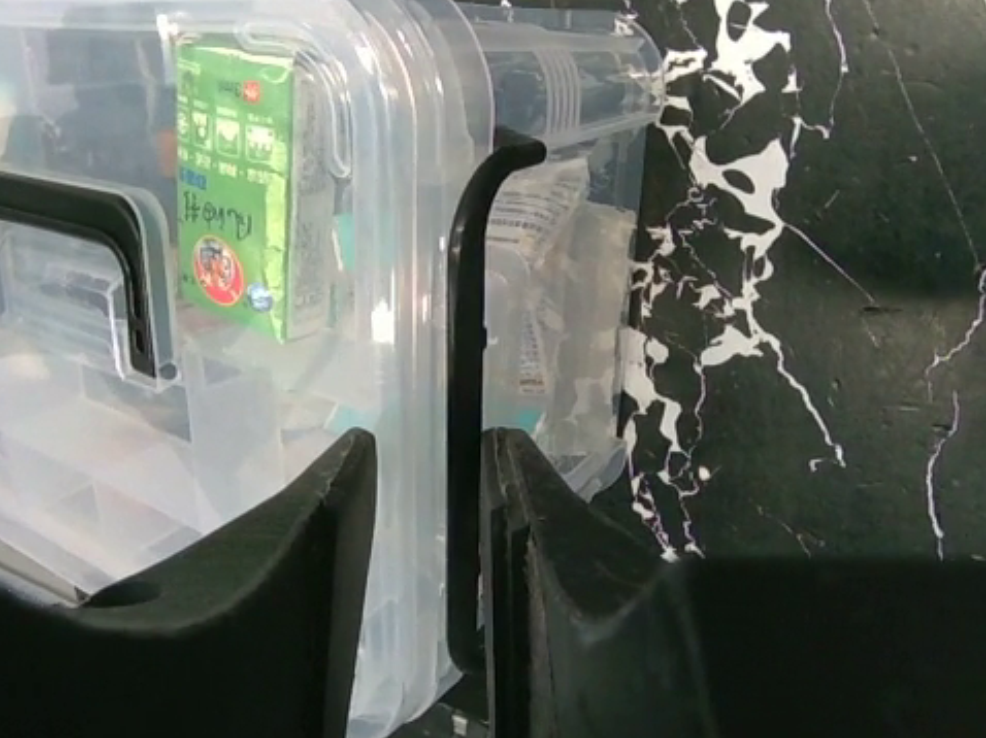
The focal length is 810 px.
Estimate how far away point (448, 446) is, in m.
0.154
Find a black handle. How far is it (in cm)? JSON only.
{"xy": [79, 211], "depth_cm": 17.9}
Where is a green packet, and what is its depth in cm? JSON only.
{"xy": [252, 178], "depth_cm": 15.4}
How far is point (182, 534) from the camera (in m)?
0.213
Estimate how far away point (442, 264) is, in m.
0.142
